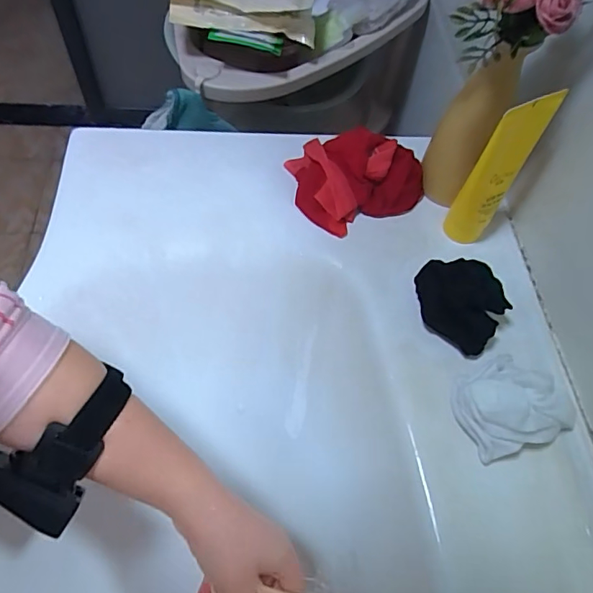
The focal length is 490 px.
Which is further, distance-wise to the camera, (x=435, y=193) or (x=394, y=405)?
(x=435, y=193)

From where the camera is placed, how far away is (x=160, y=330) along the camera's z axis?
452mm

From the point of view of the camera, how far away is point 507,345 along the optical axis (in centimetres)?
42.8

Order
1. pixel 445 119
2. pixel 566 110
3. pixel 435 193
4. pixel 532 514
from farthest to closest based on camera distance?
pixel 435 193 → pixel 445 119 → pixel 566 110 → pixel 532 514

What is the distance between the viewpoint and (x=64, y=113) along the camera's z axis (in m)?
1.723

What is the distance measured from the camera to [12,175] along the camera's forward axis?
1559 millimetres

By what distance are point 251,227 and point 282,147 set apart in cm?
10.1

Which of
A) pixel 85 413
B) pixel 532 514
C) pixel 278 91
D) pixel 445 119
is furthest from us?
pixel 278 91

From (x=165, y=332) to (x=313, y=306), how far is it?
0.139 metres

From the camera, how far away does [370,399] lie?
17.01 inches

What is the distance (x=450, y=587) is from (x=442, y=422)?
0.400 feet

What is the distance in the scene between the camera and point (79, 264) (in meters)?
0.445

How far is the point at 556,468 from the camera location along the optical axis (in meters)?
0.369

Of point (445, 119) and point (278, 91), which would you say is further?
point (278, 91)

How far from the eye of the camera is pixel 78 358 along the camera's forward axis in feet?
1.006

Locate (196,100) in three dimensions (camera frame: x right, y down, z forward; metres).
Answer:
(-0.114, -0.225, 0.561)

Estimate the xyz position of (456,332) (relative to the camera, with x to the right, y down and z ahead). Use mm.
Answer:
(136, 30, 417)

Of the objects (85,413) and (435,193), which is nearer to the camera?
(85,413)

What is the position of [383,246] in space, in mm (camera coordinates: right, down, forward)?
(83, -48, 470)

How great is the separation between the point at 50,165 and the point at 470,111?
5.115ft

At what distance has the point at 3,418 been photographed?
0.919 ft

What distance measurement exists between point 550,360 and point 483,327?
0.205ft

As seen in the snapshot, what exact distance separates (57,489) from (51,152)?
161.4 centimetres
